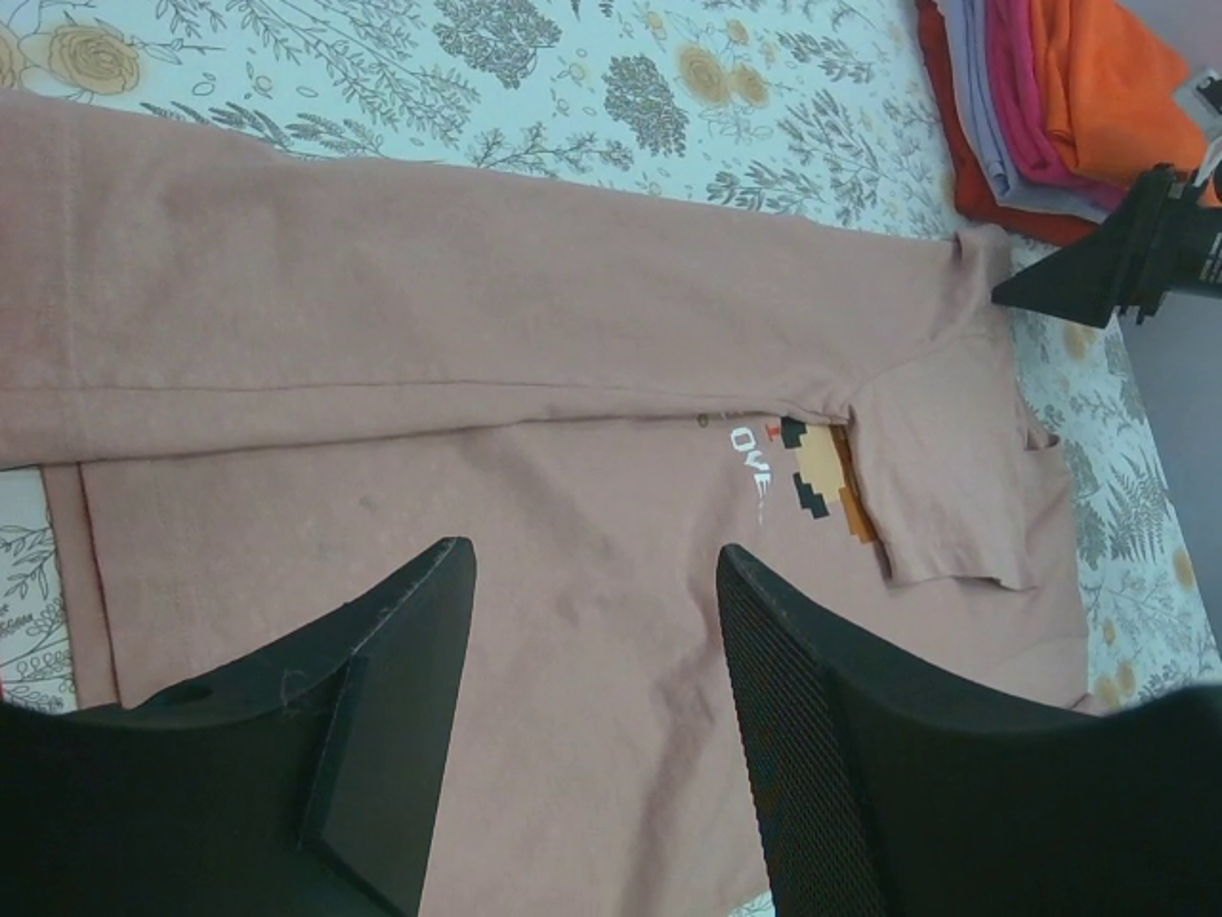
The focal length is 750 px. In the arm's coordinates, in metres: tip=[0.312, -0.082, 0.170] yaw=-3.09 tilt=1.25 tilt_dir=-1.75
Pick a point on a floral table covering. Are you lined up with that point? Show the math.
Floral table covering: at (778, 106)
Spot straight below the gripper: (359, 617)
Offset right in the image ≈ 0.232 m
Offset up in the image ≈ 0.337 m
Image right, in the arm's axes = (cos(yaw), sin(yaw)) = (cos(-3.09), sin(-3.09)) = (-0.999, -0.052)
Image up, in the arm's axes = (-sin(yaw), cos(yaw)) = (0.052, -0.999)
Move = offset right × image right + offset up × image up = 0.232 × (-0.999, -0.052) + 0.337 × (0.052, -0.999) = (-0.214, -0.349) m
Goal = tip + move = (0.312, -0.082) + (-0.214, -0.349) = (0.098, -0.431) m
Length of the move = √((-0.214)² + (-0.349)²) = 0.409 m
Lined up (within 0.02 m)? 0.409 ≥ 0.02, so no
